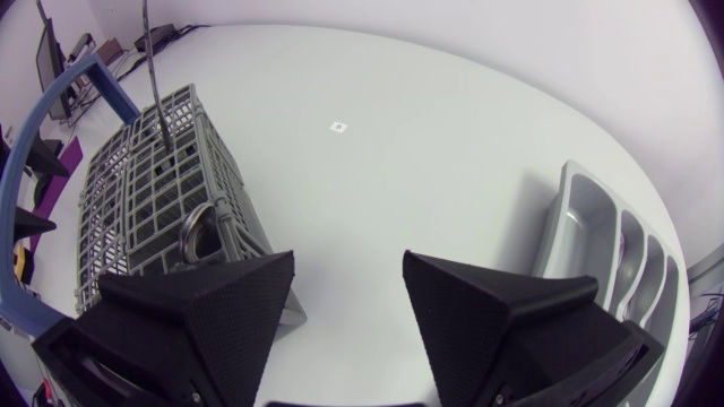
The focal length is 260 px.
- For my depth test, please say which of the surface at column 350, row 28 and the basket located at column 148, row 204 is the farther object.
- the surface at column 350, row 28
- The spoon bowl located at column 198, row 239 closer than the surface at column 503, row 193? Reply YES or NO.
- YES
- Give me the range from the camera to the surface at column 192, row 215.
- roughly 0.111 m
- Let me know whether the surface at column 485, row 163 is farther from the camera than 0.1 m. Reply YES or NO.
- YES
